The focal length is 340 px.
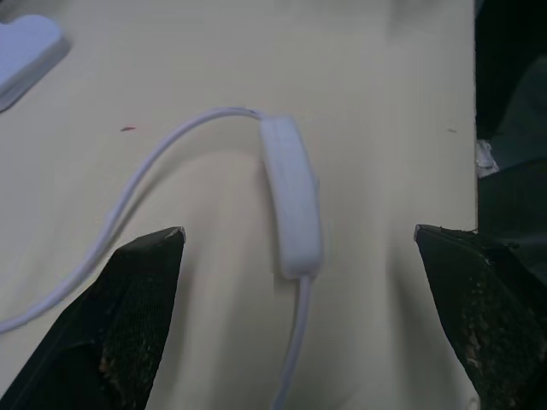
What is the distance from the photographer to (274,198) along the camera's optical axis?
0.371ft

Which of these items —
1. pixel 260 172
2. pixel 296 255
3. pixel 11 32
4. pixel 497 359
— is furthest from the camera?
pixel 11 32

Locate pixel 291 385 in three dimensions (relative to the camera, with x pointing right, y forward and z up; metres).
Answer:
(0.005, 0.106, -0.057)

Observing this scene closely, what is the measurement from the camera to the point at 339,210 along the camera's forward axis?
5.49 inches

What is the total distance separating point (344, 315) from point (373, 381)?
2.2 cm

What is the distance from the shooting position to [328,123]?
166mm

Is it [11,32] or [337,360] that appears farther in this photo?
[11,32]

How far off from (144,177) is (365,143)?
0.104 m

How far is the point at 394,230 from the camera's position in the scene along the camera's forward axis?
0.134 meters

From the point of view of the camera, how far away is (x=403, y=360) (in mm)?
109

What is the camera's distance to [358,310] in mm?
118

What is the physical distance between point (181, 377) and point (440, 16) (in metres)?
0.244

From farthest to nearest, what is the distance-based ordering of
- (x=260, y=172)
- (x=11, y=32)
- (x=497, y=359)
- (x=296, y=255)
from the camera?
(x=11, y=32), (x=260, y=172), (x=296, y=255), (x=497, y=359)

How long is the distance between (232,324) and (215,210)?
48mm

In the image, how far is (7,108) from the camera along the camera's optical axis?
0.187m

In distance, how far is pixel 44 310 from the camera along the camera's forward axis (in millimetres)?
123

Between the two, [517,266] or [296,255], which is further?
[296,255]

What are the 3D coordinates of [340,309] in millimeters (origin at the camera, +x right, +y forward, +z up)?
(23, 118, -36)

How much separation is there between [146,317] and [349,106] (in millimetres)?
141

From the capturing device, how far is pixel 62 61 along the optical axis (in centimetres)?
20.8

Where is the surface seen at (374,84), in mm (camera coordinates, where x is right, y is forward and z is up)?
(54, 179, 65)

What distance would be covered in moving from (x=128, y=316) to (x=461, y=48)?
219 millimetres

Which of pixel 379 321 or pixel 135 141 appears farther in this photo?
pixel 135 141
